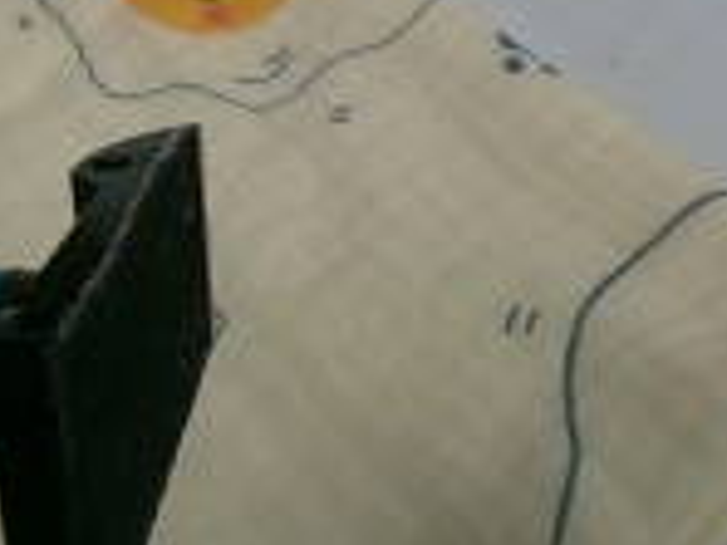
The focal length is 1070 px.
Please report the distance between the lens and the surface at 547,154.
174 millimeters
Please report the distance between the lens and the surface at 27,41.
210 millimeters
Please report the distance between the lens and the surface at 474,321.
162 millimeters
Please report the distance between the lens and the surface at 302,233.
175 millimeters
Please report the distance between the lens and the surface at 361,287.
169 millimeters
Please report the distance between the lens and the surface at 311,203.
178 millimeters
